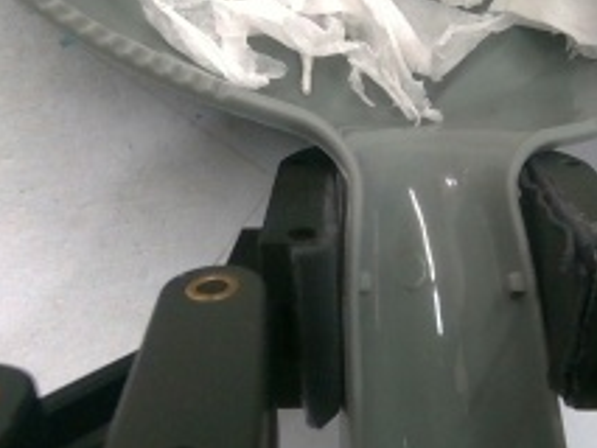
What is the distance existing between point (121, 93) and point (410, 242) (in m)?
0.069

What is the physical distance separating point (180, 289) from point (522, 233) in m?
0.052

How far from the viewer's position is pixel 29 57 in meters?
0.128

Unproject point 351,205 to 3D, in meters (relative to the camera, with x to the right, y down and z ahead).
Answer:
(0.009, -0.003, 0.097)

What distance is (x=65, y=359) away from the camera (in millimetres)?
114

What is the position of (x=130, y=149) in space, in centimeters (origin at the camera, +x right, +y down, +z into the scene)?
(-3.2, -1.4, 12.6)

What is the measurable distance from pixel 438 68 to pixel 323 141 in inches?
1.52

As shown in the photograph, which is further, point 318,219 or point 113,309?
point 113,309

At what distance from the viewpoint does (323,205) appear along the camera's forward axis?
9.2 cm

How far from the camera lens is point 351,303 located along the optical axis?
89mm

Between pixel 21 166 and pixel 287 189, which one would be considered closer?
pixel 287 189

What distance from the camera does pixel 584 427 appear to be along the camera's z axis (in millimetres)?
125

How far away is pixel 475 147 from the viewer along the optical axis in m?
0.102

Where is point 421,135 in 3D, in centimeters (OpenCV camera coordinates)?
(2.2, -1.6, 10.6)

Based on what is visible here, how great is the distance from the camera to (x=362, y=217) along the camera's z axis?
0.096 metres

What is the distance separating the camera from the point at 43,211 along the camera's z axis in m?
0.120

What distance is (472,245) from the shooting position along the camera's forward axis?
0.302 ft

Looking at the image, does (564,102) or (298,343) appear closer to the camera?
(298,343)

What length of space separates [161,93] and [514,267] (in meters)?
0.080

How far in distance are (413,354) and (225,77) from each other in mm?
57

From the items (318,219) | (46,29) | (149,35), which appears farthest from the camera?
(46,29)

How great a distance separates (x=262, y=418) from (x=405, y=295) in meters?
0.037

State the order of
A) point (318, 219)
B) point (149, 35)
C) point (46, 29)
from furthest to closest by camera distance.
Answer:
1. point (46, 29)
2. point (149, 35)
3. point (318, 219)
